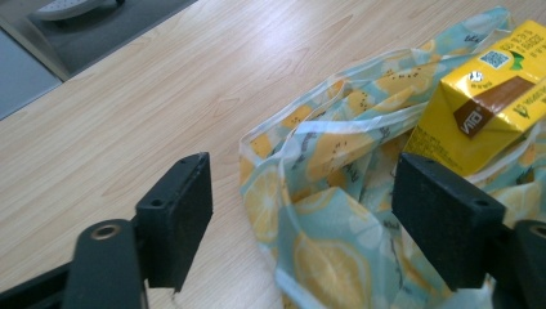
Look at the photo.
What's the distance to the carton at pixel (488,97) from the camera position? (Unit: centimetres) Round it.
That's 12 centimetres.
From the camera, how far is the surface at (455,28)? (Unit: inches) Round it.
That's 10 inches.
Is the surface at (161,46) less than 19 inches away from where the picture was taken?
yes
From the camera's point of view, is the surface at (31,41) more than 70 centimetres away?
yes
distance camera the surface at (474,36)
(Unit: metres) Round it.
0.25 metres.
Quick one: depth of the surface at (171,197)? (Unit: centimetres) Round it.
The depth is 7 centimetres.
